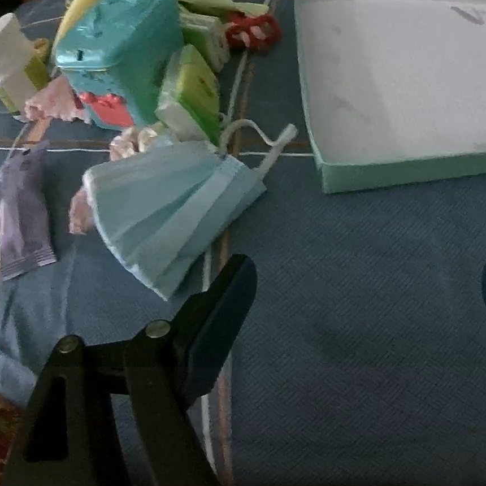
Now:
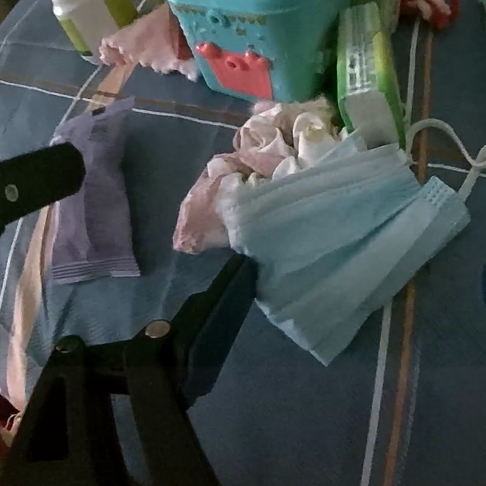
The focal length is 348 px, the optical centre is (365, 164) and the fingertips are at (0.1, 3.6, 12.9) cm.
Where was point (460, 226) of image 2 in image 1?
[258, 191]
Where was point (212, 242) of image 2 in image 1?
[89, 221]
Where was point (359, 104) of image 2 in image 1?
[169, 115]
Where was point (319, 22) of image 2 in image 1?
[147, 65]
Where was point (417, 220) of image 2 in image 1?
[215, 188]
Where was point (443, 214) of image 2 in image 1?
[236, 181]
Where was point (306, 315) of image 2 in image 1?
[144, 261]
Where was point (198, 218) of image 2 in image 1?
[80, 208]
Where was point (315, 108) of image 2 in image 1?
[159, 126]
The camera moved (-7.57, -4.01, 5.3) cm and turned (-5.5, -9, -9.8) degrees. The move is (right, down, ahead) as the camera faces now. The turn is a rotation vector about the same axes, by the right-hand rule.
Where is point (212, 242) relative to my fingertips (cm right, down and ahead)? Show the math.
In image 1: (89, 221)
Lens distortion: significant, but it mostly cancels in the depth
With the camera's turn undone = (89, 221) rotated by (5.5, 9, 9.8) degrees = (167, 145)
Parallax in y = 145 - 242 = -97 px
Pixels from centre = 145 - 164 = -19 px
Depth = (focal length × move down - pixels from centre × move ahead) / parallax = (348 × (-4.01) - (-19) × 5.3) / (-97) = (-1395.48 - (-100.7)) / (-97) = -1294.78 / (-97) = 13.3 cm
Right of the camera ≈ -6.4 cm
Down from the camera ≈ 3.3 cm
Offset = (right, down, depth) - fingertips = (-6.4, 3.3, 13.3) - (0.1, 3.6, 12.9) = (-6.5, -0.3, 0.4) cm
Is that point where the fingertips would close? no
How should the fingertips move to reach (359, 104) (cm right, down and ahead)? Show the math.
In image 1: (169, 115)
Lens distortion: too large to triangulate
Depth ≈ 13.7 cm
Right of the camera = (x - centre x) × depth / focal length = (359 - 365) × 13.7 / 348 = -0.2 cm
Down from the camera = (y - centre y) × depth / focal length = (104 - 164) × 13.7 / 348 = -2.4 cm
Offset = (right, down, depth) - fingertips = (-0.2, -2.4, 13.7) - (0.1, 3.6, 12.9) = (-0.3, -6.0, 0.8) cm
Is that point where the fingertips would close? no
